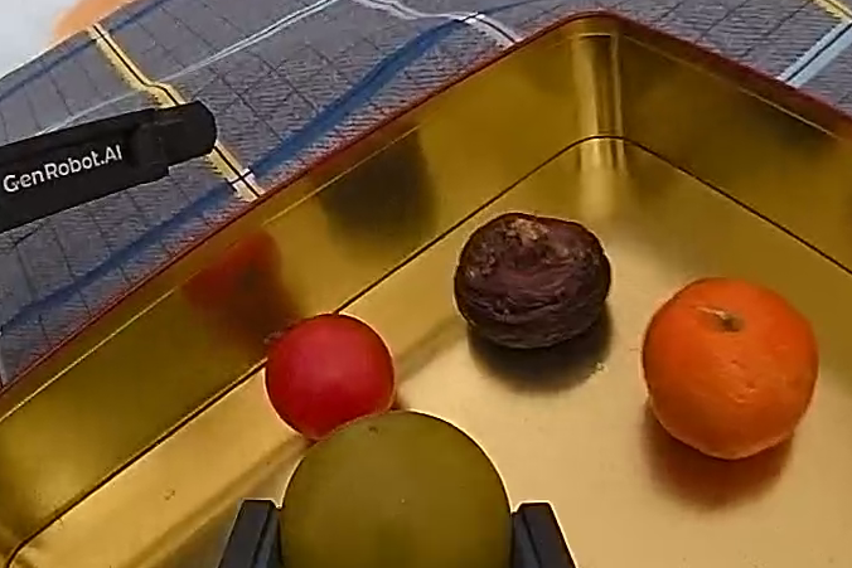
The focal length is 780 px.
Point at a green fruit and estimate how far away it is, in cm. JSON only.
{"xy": [393, 524], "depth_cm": 9.3}
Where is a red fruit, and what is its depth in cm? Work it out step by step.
Position in the image: (330, 370)
Edges: (268, 397), (385, 347)
Apparent size = √((385 − 268)² + (397 − 347)²) = 127 px
Physical size ≈ 3.0 cm
Distance = focal length × physical size / apparent size = 780 × 3.0 / 127 = 18.4 cm
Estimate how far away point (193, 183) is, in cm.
28.4
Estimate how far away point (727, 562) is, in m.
0.15
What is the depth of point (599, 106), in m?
0.23
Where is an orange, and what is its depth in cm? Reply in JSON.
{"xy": [729, 359], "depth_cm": 15.0}
